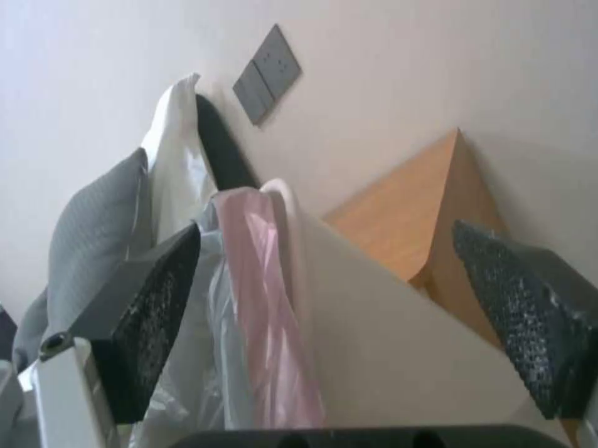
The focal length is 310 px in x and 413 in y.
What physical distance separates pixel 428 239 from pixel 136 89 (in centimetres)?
90.8

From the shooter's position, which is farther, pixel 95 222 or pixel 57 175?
pixel 57 175

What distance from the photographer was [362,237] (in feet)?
1.598

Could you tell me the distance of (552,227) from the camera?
21.07 inches

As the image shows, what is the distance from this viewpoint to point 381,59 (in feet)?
1.852

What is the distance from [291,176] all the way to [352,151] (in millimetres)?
174

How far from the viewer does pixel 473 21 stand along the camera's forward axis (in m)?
0.479

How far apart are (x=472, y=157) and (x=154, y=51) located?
2.639ft

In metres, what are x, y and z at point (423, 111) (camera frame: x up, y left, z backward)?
(0.158, -0.233, -0.564)

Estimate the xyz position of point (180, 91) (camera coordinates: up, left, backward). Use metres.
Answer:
(0.242, 0.287, -0.733)

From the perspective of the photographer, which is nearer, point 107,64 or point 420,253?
point 420,253

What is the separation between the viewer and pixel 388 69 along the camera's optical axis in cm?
56.7

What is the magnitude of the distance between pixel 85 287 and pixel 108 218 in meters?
0.113

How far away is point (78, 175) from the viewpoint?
1.281 meters

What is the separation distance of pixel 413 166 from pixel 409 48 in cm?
15.7

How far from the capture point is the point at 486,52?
0.486 metres

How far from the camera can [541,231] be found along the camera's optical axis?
1.794 ft

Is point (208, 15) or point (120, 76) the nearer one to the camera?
point (208, 15)

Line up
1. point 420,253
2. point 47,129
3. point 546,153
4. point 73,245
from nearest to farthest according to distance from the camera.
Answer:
point 420,253
point 546,153
point 73,245
point 47,129

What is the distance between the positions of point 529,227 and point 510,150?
12.2 cm

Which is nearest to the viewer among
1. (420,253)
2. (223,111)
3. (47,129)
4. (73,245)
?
(420,253)

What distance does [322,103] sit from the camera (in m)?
0.656

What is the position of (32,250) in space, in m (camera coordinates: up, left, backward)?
(-0.106, 1.418, -1.608)
